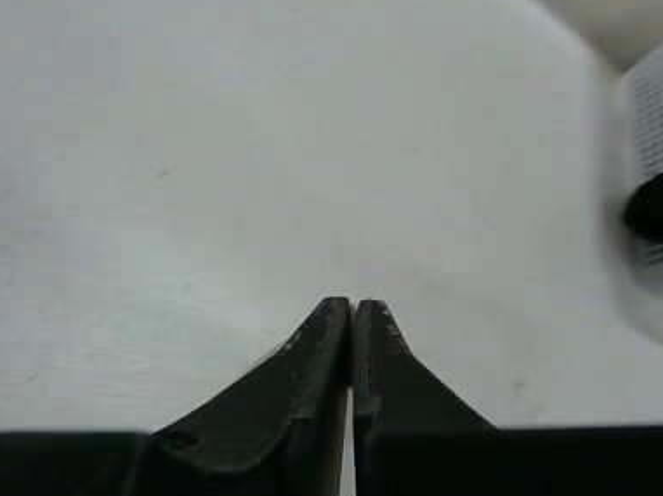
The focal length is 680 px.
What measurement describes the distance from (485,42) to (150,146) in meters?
0.382

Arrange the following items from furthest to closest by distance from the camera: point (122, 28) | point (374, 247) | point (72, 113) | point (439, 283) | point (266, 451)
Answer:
point (439, 283) → point (374, 247) → point (122, 28) → point (72, 113) → point (266, 451)

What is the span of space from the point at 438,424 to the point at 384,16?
51.1cm

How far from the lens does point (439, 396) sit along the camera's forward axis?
89 mm

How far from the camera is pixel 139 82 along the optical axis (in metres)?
0.388

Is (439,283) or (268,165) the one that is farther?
(439,283)

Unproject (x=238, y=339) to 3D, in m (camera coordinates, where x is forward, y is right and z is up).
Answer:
(0.391, -0.053, -0.052)

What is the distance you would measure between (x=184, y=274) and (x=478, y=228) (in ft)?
0.903

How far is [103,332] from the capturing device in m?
0.344

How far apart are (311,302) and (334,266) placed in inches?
1.29

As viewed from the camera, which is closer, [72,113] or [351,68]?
[72,113]

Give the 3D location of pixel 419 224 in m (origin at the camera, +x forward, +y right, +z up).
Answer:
(0.514, 0.067, 0.018)

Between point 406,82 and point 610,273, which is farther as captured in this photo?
point 610,273

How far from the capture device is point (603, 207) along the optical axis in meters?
0.717

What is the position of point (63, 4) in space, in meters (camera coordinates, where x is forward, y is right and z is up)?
(0.369, -0.144, 0.131)

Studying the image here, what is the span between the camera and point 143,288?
0.362 meters

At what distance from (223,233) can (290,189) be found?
6.2cm

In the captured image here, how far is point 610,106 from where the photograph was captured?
2.588 ft

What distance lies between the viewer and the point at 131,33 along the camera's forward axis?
0.392m

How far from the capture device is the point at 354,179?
1.578 ft

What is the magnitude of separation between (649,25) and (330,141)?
1.715 feet

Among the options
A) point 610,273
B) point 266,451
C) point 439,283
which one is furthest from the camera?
point 610,273

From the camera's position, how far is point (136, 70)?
38.9 centimetres
